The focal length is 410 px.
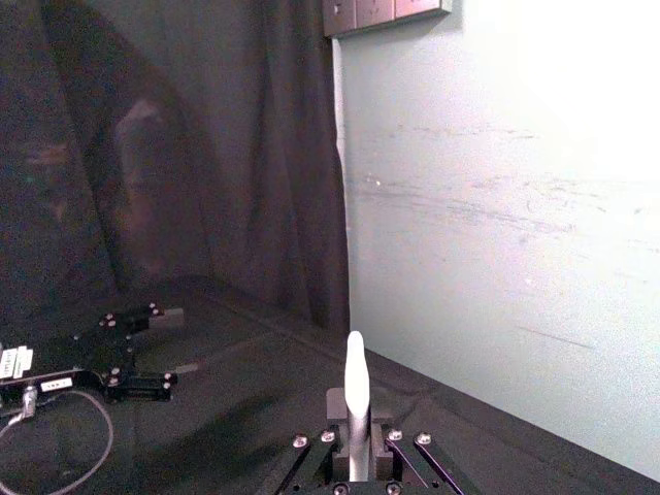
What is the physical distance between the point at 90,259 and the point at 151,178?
0.574 feet

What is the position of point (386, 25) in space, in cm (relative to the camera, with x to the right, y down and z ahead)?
(10.0, -39.4, 71.4)

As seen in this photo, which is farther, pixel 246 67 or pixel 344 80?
pixel 344 80

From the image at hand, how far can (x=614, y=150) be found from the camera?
547 millimetres

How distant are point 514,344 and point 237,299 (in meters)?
0.50

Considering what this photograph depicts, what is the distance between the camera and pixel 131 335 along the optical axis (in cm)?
38.9

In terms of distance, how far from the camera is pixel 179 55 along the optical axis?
68.4 centimetres

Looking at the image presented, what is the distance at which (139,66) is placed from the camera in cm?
65.7

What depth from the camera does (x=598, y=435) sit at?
2.207 ft

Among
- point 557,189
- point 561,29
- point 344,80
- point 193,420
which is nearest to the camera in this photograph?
point 193,420

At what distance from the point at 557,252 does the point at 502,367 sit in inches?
10.10

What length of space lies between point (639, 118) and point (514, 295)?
0.32 m

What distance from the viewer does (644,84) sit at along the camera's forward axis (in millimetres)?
507

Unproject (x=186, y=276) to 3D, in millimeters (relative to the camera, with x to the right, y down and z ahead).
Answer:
(-272, 55, 770)

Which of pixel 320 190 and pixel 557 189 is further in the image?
pixel 320 190

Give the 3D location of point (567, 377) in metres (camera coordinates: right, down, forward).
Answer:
(0.404, 0.220, 0.682)

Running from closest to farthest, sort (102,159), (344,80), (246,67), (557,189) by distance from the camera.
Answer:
(557,189) → (102,159) → (246,67) → (344,80)

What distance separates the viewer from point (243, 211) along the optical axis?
2.698 feet

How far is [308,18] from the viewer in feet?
2.50

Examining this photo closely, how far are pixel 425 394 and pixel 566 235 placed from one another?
350 millimetres

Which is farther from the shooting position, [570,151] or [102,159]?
[102,159]

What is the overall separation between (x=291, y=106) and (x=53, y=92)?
15.54 inches

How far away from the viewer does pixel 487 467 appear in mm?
384
